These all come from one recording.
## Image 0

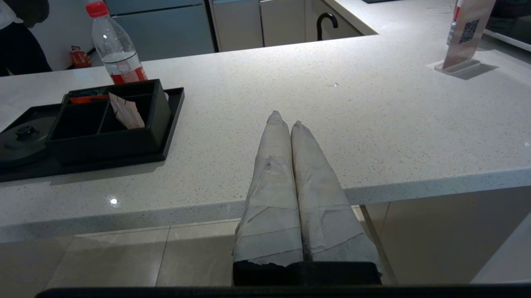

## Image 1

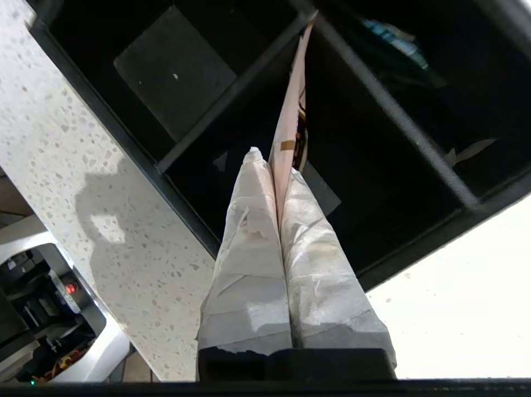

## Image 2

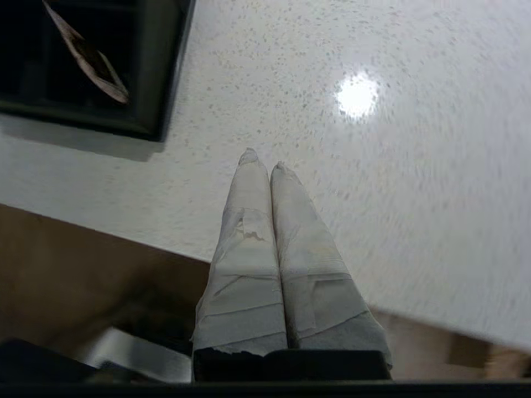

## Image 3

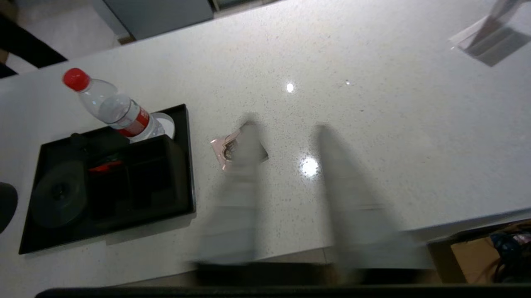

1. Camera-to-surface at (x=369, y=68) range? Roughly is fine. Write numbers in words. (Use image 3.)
Fifty-two centimetres.
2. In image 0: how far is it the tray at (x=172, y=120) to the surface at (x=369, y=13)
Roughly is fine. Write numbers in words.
Eighty-one centimetres.
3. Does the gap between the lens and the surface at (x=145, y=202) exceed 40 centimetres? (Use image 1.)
No.
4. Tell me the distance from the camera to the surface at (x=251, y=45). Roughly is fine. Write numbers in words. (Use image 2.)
Thirty-two centimetres.
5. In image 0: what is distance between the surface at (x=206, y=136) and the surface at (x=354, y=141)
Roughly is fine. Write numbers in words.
Twenty-five centimetres.
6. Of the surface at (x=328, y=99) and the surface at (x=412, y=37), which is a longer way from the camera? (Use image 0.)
The surface at (x=412, y=37).
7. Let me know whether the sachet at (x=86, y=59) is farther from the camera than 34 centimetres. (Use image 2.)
No.
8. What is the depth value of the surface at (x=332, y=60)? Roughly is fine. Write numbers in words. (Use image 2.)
Thirty-one centimetres.
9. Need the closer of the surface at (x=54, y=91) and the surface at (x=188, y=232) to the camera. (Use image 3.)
The surface at (x=188, y=232).
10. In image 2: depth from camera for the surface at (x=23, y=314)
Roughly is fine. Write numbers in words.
One hundred twenty-two centimetres.
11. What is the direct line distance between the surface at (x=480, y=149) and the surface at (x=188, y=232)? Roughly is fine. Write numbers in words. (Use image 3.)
Fifty-one centimetres.
